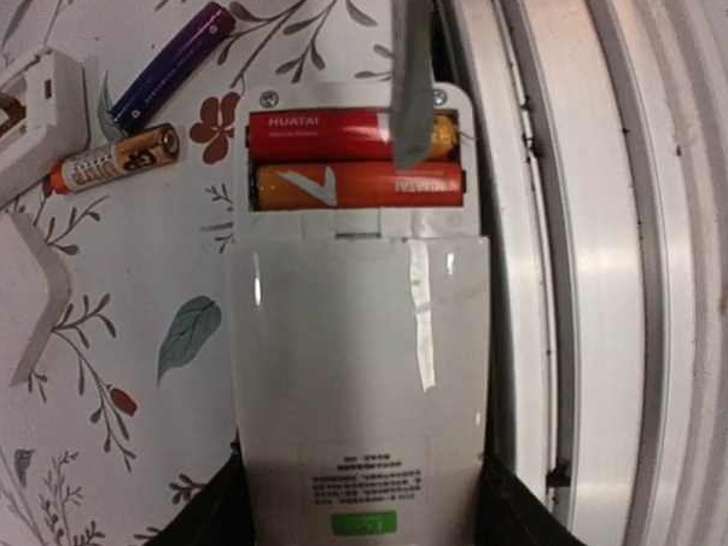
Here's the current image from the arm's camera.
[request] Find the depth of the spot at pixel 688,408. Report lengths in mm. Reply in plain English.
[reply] From the viewpoint of this photo, the spot at pixel 688,408 is 91 millimetres away.
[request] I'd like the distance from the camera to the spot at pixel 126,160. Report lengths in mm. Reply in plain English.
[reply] The camera is separated from the spot at pixel 126,160 by 94 millimetres.
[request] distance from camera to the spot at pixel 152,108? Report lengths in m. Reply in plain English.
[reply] The spot at pixel 152,108 is at a depth of 0.098 metres.
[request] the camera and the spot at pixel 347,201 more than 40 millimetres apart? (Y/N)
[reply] Y
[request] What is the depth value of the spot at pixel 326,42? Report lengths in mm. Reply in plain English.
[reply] In this image, the depth of the spot at pixel 326,42 is roughly 97 millimetres.
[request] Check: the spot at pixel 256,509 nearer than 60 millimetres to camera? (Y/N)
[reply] N
